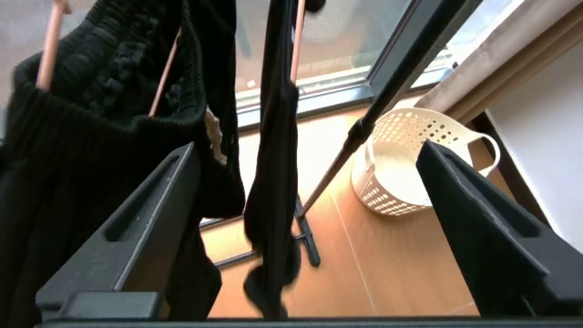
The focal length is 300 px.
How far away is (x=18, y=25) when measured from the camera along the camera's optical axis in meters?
0.696

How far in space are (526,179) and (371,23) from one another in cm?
96.3

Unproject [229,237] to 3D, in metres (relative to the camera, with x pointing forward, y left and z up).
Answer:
(1.192, 0.235, -0.298)

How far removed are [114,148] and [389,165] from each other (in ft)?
4.276

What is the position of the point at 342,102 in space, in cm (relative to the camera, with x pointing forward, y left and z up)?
(143.0, -26.8, 29.5)

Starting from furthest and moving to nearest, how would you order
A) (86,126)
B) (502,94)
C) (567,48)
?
(502,94), (567,48), (86,126)

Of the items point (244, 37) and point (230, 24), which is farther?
point (244, 37)

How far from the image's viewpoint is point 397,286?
3.833 feet

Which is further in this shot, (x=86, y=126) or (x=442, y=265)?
(x=442, y=265)

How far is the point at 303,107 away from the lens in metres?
1.404

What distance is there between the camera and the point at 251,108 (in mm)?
1388

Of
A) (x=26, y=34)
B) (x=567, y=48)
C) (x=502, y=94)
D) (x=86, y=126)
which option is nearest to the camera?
(x=86, y=126)

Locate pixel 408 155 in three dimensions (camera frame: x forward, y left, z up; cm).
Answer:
(134.0, -55.1, 3.7)

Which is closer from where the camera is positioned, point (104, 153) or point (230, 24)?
point (104, 153)

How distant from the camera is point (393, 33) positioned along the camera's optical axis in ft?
3.825

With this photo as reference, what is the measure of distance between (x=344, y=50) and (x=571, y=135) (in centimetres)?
90.5

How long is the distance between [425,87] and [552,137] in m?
0.567

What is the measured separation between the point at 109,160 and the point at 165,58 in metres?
0.133

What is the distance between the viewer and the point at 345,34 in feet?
3.722

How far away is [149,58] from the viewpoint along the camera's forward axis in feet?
0.836

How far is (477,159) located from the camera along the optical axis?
141.6 cm

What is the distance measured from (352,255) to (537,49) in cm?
93.1

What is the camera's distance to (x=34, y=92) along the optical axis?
141 mm
